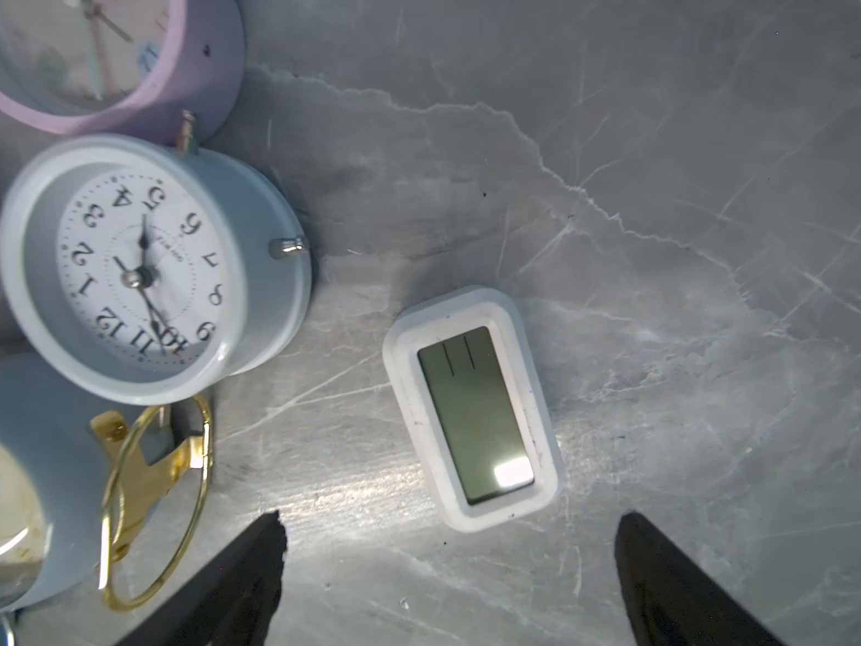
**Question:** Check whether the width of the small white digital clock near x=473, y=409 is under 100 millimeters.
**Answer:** yes

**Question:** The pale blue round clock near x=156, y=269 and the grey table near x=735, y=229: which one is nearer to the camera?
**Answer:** the pale blue round clock

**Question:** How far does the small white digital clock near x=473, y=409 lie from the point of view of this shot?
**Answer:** 14.5 centimeters

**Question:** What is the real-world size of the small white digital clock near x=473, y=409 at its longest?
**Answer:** 8.8 centimeters

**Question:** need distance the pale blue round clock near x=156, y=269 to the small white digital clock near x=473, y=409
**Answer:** 12.1 centimeters

